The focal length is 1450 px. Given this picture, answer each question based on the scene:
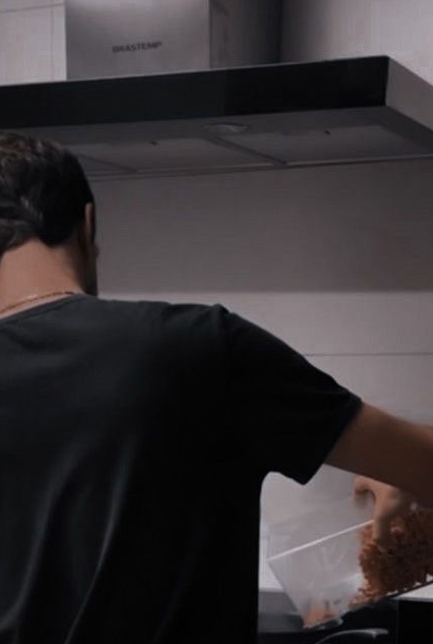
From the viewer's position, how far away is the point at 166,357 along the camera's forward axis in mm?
1183

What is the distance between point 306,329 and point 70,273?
788 millimetres

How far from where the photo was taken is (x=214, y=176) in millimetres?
2053

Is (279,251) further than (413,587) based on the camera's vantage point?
Yes

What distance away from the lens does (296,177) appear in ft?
6.59

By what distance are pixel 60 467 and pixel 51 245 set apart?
0.20m

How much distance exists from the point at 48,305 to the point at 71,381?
7cm

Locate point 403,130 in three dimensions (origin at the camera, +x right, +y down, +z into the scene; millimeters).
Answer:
(206, -211, 1623)

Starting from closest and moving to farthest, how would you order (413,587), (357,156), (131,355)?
1. (131,355)
2. (413,587)
3. (357,156)

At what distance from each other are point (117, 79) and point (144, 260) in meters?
0.59

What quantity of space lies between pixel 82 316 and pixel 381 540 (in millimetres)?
440

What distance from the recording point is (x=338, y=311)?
1.99m

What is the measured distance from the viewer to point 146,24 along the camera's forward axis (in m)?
1.75

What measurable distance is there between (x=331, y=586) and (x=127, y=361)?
18.2 inches

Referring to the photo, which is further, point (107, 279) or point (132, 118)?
point (107, 279)

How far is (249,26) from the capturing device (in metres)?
1.85

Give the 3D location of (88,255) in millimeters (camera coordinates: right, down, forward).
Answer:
(-114, -59, 1296)

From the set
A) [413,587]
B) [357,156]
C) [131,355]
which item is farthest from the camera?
[357,156]

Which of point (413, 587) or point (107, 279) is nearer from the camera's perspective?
point (413, 587)

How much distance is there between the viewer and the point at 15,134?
1.31 m

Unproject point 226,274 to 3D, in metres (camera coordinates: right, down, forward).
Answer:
(0.01, -0.07, 2.05)

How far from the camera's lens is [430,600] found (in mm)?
1868

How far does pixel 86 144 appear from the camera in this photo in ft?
5.70
